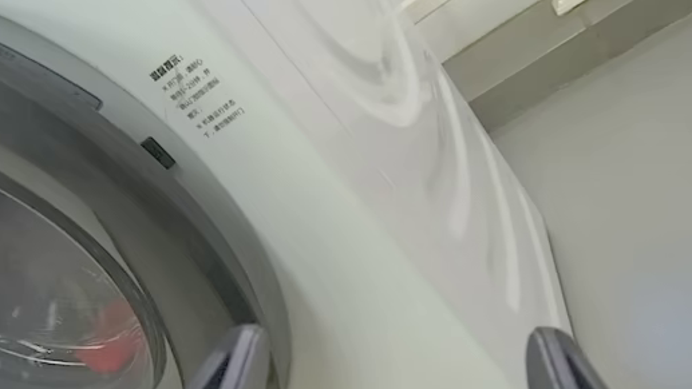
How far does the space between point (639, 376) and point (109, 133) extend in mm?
546

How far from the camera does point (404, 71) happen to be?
0.66 metres

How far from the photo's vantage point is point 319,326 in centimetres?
45.7

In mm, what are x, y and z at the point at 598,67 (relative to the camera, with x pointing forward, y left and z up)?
(1180, -439, 220)

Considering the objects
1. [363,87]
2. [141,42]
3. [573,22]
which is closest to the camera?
[141,42]

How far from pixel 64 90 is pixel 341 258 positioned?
0.18 meters

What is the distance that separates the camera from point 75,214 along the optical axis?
383 mm

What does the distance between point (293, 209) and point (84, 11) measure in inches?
5.97

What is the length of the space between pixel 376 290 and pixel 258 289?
79mm

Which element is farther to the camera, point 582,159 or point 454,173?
point 582,159

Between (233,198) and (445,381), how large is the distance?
20.7cm

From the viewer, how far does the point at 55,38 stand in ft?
1.20

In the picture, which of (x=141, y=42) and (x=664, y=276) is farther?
(x=664, y=276)

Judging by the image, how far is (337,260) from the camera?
1.397 ft

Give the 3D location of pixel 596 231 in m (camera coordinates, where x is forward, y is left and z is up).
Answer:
(0.850, -0.323, -0.049)

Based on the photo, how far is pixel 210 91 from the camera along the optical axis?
14.75 inches

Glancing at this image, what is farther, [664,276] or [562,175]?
[562,175]

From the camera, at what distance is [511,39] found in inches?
51.53

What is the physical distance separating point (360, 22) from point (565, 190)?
0.49m

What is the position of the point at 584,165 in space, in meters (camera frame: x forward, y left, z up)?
(0.981, -0.350, 0.043)

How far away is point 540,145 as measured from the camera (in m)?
1.11

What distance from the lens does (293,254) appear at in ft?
1.40

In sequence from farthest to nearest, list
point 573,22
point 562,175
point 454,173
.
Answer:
point 573,22
point 562,175
point 454,173
